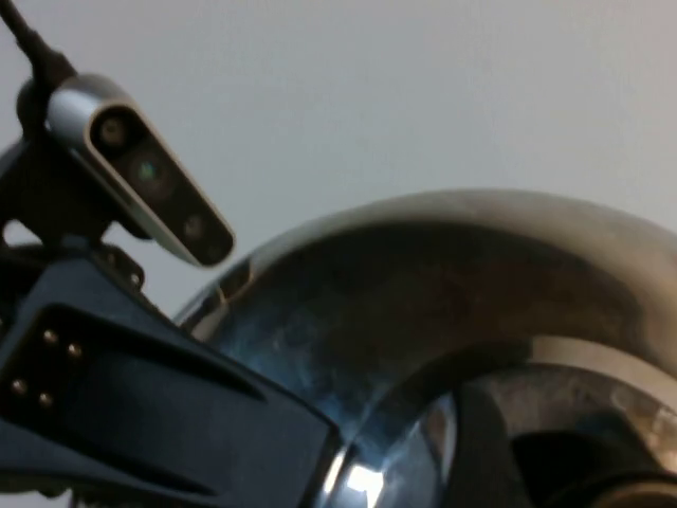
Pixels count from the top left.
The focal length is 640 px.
<question>Estimate the true distance between the spot at (x=510, y=364) and the spot at (x=475, y=376).</question>
<answer>0.007 meters</answer>
<question>Distance of the spot at (x=117, y=413) from the lens?
A. 0.061 meters
B. 0.549 meters
C. 0.126 meters
D. 0.263 meters</question>
<answer>C. 0.126 meters</answer>
<question>Give an estimate of the distance between the spot at (x=499, y=322) and the spot at (x=618, y=295).
A. 0.012 meters
B. 0.051 meters
C. 0.024 meters</question>
<answer>C. 0.024 meters</answer>
<question>I'd like the distance from the camera to the spot at (x=71, y=431).
A. 0.262 meters
B. 0.029 meters
C. 0.126 meters
D. 0.061 meters</question>
<answer>C. 0.126 meters</answer>
<question>Compute the depth of the spot at (x=618, y=295) in camera coordinates.
A. 0.273 meters
B. 0.129 meters</question>
<answer>B. 0.129 meters</answer>
<question>Quick check: how far is the spot at (x=71, y=431) from the spot at (x=117, y=413)?</question>
<answer>0.010 meters</answer>
